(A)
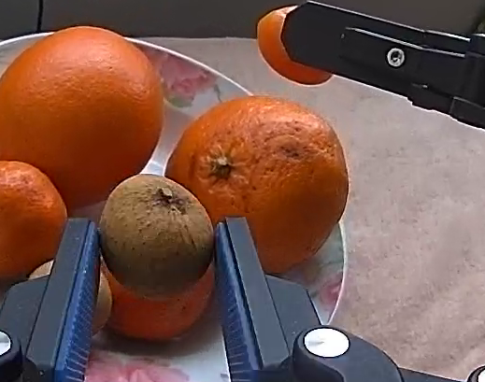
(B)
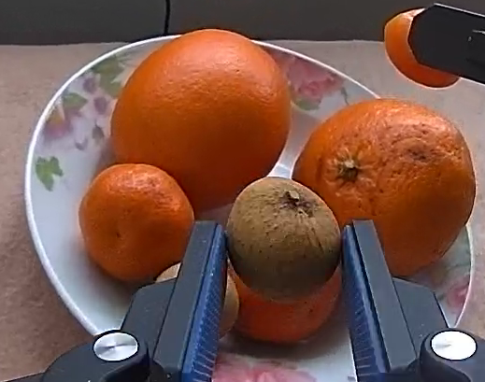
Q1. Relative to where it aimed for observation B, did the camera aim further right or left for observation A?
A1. right

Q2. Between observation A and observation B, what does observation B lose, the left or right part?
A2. right

